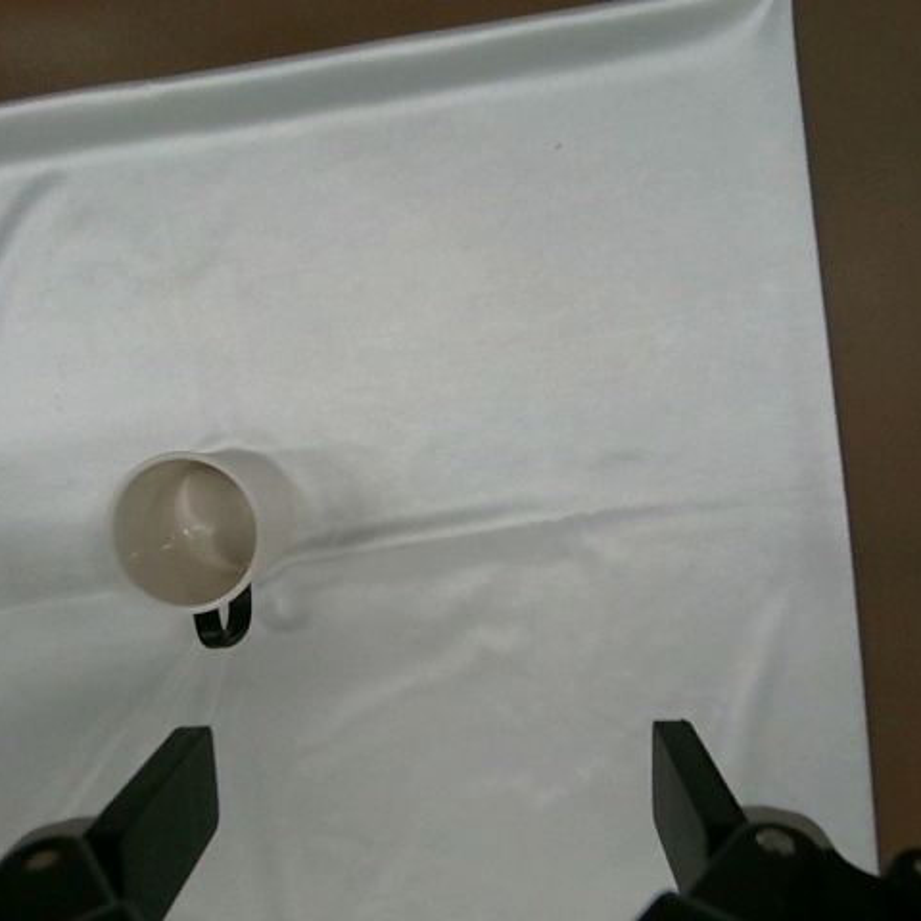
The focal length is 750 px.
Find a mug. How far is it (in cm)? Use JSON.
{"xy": [202, 522], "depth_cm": 50.7}
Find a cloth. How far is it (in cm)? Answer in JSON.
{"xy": [488, 277], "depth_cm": 49.7}
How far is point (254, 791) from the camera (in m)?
0.534
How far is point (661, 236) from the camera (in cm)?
49.1
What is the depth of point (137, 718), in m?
0.532
